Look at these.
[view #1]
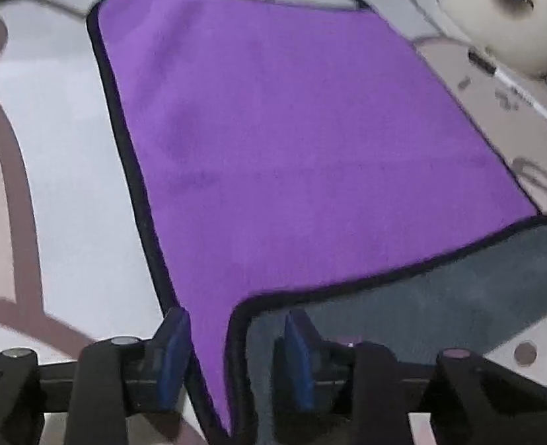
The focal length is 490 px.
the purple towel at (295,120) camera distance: 28.8 cm
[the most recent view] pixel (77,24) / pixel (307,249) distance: 20.5 cm
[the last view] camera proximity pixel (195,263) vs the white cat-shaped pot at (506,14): pixel (195,263)
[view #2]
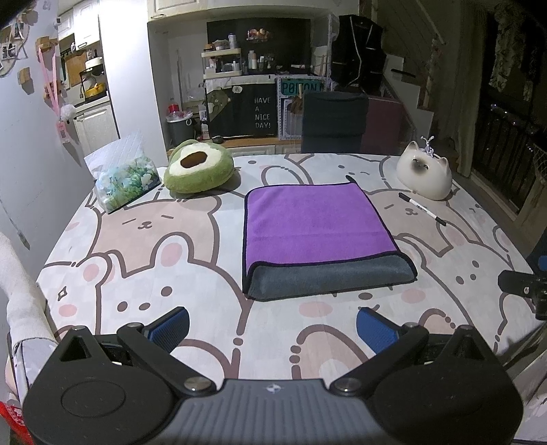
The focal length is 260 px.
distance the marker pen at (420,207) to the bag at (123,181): 74.4 cm
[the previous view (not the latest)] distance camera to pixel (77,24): 28.2 cm
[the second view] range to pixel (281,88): 178.6 cm
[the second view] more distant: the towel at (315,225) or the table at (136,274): the towel
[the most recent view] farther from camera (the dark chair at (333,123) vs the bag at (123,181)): the dark chair
